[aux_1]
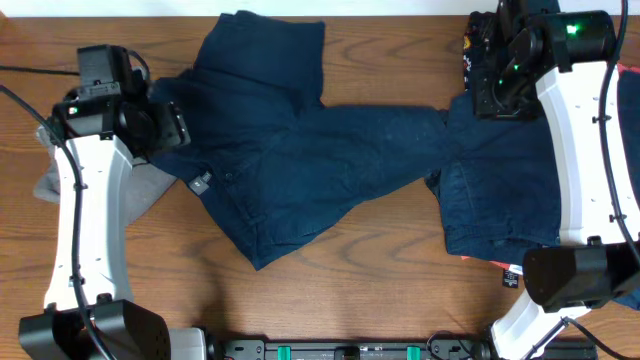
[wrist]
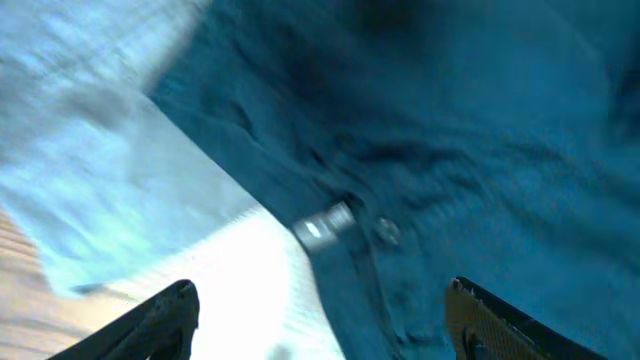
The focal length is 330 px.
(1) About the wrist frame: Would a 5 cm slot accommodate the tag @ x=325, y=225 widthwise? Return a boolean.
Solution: true
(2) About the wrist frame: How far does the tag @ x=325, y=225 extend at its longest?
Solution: 5.1 cm
